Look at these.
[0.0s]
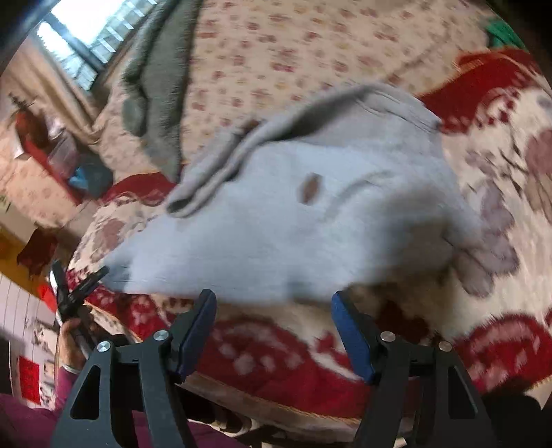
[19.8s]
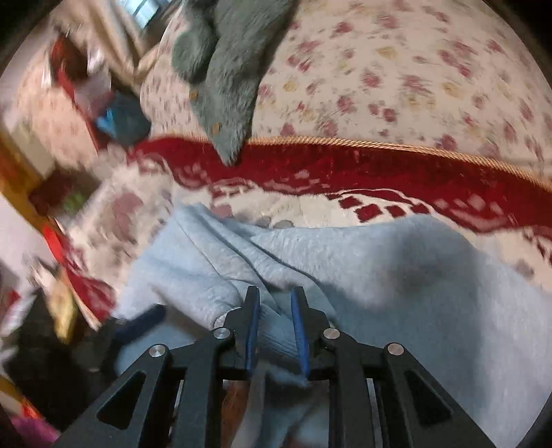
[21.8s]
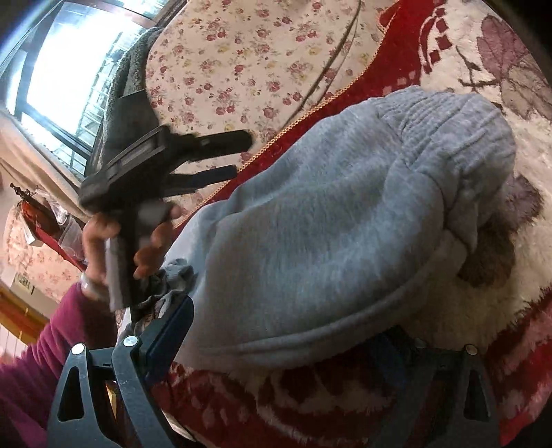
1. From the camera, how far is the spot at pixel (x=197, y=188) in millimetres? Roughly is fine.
about 250 mm
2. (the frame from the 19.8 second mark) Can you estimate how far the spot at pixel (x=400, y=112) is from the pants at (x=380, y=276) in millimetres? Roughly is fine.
about 239 mm
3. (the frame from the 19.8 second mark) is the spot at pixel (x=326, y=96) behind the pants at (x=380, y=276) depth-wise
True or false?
true
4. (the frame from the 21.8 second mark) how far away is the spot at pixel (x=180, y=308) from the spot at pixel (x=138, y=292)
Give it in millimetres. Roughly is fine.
about 110 mm
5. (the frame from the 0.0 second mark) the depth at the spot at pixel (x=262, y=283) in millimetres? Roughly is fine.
about 235 mm
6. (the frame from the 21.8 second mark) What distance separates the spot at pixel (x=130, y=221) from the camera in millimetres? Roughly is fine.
about 161 mm
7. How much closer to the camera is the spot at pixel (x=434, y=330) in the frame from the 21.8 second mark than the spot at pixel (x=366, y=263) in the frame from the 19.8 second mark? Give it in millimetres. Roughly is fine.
57 mm
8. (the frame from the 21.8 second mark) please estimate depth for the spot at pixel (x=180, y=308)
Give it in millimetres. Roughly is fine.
about 98 mm
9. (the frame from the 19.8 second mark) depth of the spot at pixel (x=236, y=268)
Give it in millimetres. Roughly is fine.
about 161 mm
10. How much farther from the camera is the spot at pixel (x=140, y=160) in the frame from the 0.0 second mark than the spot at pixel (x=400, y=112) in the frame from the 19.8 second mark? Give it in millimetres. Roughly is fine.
432 mm
